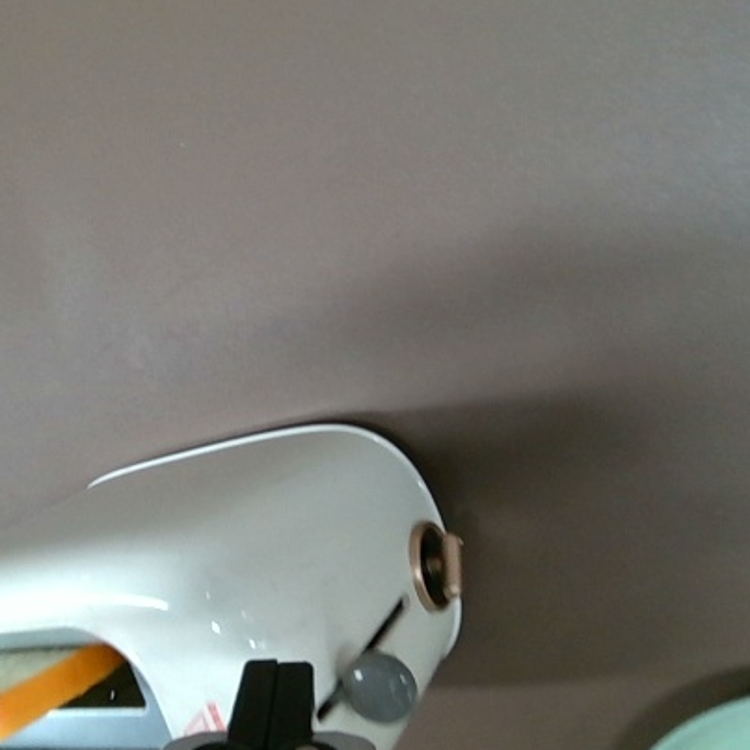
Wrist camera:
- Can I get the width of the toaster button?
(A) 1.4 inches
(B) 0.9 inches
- B
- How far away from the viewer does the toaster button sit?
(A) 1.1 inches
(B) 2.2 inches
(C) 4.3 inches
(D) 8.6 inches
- D
